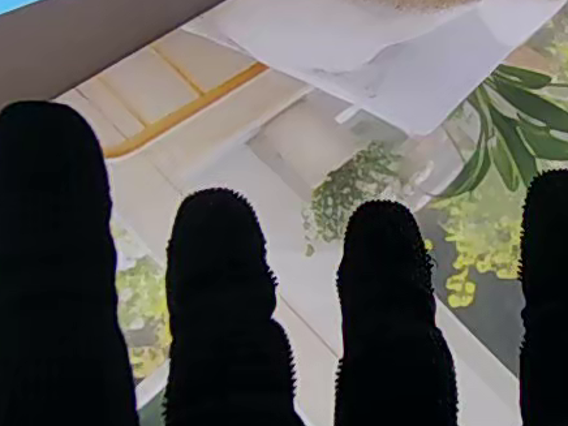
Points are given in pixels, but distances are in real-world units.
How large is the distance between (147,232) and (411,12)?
0.30 meters

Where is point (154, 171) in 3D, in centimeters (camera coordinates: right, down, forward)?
(-9.5, -3.3, 55.2)

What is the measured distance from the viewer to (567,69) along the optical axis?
0.64m

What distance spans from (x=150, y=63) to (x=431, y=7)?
257 millimetres

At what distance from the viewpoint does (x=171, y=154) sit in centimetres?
55.8

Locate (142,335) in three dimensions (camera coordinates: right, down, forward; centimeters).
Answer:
(-9.4, 8.3, 51.4)

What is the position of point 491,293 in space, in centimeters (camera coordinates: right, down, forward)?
(16.6, 6.3, 55.6)

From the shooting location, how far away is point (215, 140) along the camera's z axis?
56.8cm

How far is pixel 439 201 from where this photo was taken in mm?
577

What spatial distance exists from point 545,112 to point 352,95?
0.589 ft

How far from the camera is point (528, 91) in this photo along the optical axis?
2.037ft

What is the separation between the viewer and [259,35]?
597 millimetres

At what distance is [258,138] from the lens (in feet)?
1.88

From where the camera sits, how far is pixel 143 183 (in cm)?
54.9

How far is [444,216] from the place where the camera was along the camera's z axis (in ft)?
1.88
